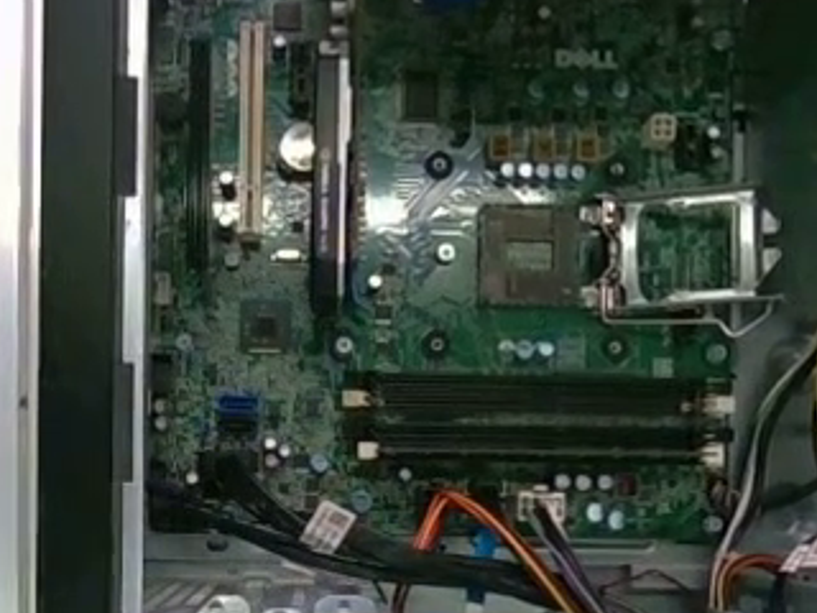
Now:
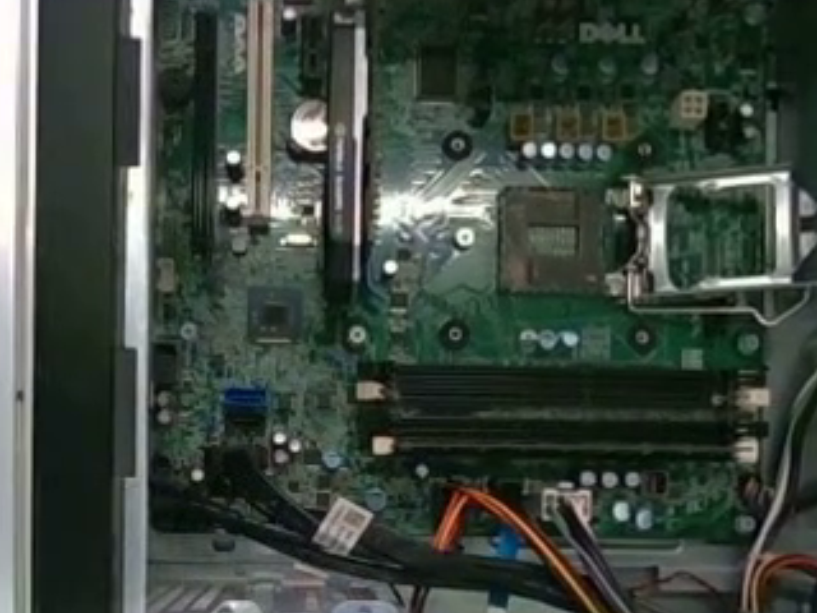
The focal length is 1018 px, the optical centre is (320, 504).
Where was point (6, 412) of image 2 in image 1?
[10, 419]
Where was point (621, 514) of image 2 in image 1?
[594, 515]
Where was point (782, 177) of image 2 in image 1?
[746, 196]
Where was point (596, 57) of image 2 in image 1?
[570, 81]
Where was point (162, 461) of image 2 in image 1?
[158, 464]
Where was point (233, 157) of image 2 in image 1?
[226, 176]
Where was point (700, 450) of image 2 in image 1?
[669, 455]
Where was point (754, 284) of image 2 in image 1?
[721, 297]
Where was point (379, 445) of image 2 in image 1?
[364, 450]
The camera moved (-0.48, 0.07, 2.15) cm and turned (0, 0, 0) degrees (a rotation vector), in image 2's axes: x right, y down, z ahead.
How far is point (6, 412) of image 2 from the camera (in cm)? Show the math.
Same point in image 1: (10, 419)
Lens distortion: small
With the camera's turn undone = (10, 419) rotated by (0, 0, 0) degrees = (10, 419)
Shift in y = 419 - 412 = 7 px, too small to triangulate
Depth ≈ 42.0 cm
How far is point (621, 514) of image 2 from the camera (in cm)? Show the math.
Same point in image 1: (594, 515)
Lens distortion: small
With the camera's turn undone = (594, 515) rotated by (0, 0, 0) degrees = (594, 515)
Shift in x = 594 - 621 = -27 px
Pixels from centre = 594 - 320 = 274 px
Depth = (focal length * move right - pixels from centre * move ahead) / shift = (1018 * (-0.48) - 274 * 2.15) / (-27) = (-488.64 - 589.1) / (-27) = -1077.74 / (-27) = 39.9 cm
